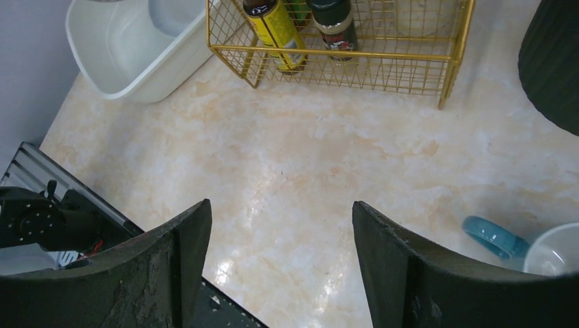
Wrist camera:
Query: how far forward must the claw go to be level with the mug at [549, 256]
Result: 31 mm
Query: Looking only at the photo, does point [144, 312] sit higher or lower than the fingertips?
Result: Lower
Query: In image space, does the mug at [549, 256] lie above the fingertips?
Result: No
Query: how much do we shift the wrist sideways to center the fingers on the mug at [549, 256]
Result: Right by 249 mm
